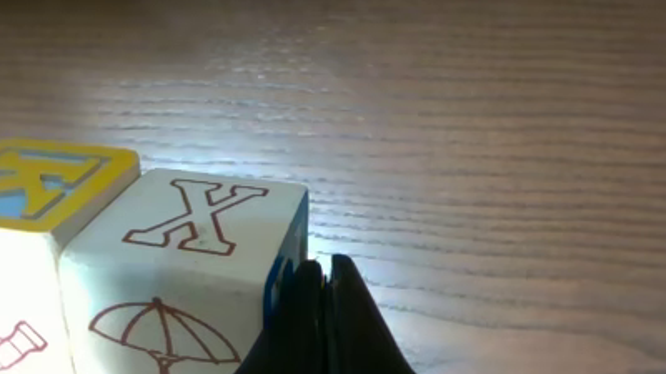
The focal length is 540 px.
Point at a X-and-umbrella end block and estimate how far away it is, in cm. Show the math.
Location: (198, 260)
Endpoints: (62, 289), (278, 289)
Size in the image = 278 − 62 = 216 px
True size ≈ 3.4 cm
Distance = focal length × true size ÷ size in the image = 540 × 3.4 ÷ 216 = 8.5 cm
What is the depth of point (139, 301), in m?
0.08
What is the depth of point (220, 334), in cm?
8.0
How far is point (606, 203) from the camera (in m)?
0.19
